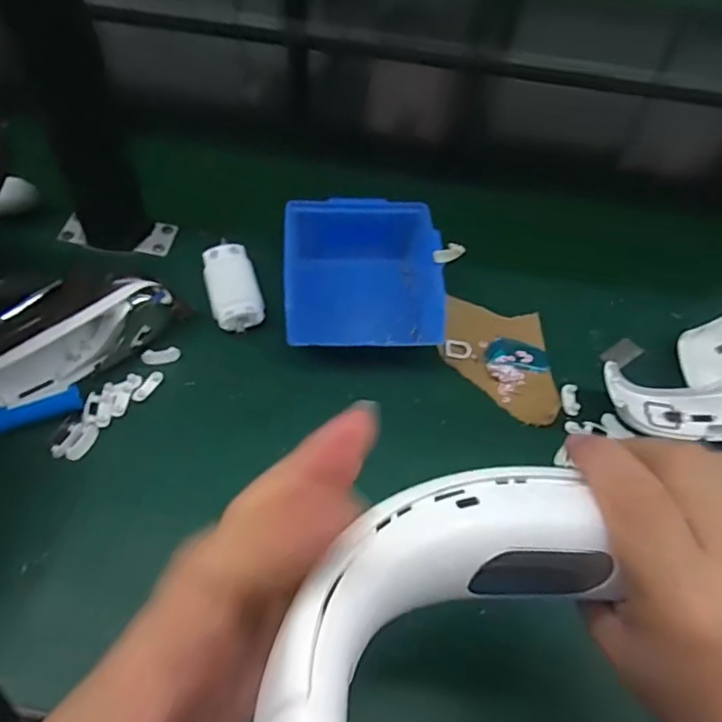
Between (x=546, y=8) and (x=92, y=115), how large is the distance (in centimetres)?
143.5

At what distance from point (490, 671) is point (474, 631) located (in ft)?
0.075

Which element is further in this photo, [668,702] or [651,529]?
[668,702]

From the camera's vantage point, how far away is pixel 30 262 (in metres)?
0.539

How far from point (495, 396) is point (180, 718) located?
34.6 cm

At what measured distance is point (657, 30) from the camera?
1399mm

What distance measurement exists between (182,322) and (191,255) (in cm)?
8.1

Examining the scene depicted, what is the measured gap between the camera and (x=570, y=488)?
0.215 metres

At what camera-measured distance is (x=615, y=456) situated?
0.705 ft

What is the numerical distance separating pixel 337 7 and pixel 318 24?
0.061 metres

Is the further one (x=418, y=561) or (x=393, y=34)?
(x=393, y=34)

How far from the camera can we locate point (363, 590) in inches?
6.53

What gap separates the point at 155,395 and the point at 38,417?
3.11 inches

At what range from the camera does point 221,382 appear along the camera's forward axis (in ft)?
1.452

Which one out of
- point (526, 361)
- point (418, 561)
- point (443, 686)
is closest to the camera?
point (418, 561)

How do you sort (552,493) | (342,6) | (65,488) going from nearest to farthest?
(552,493) < (65,488) < (342,6)

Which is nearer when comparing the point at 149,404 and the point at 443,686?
the point at 443,686

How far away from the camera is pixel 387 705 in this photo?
325 mm

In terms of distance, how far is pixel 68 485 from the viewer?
1.309ft

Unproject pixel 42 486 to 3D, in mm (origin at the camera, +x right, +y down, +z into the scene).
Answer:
(-222, 87, 392)

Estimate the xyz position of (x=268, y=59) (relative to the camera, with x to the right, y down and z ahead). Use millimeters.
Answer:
(-270, -882, 1649)

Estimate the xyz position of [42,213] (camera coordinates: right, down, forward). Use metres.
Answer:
(-0.305, -0.141, 0.540)

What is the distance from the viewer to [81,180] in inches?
18.38
